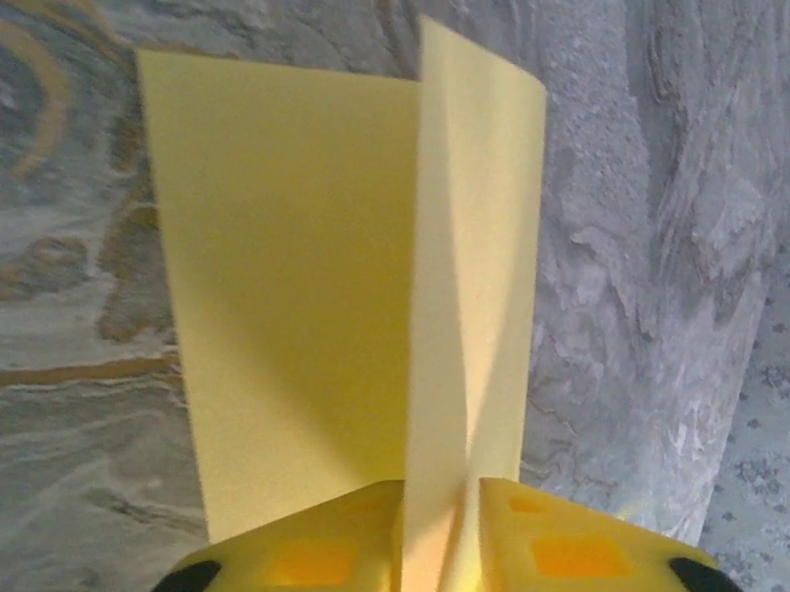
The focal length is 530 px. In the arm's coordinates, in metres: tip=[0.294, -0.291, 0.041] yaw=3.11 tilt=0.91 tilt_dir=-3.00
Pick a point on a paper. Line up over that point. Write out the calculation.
Paper: at (308, 283)
Where the gripper would land: (360, 465)
Error right in the image ~ -0.008 m
Error up in the image ~ 0.039 m
Image right, in the arm's axes = (cos(yaw), sin(yaw)) = (cos(3.11), sin(3.11)) = (-1.000, 0.032)
Image up, in the arm's axes = (-sin(yaw), cos(yaw)) = (-0.032, -1.000)
Move = error right * image right + error up * image up = -0.008 * (-1.000, 0.032) + 0.039 * (-0.032, -1.000) = (0.007, -0.039) m
Goal = tip + move = (0.294, -0.291) + (0.007, -0.039) = (0.301, -0.330) m
Distance to move = sqrt(0.007**2 + (-0.039)**2) = 0.040 m
Lined up already (within 0.02 m)? 0.040 >= 0.02, so no
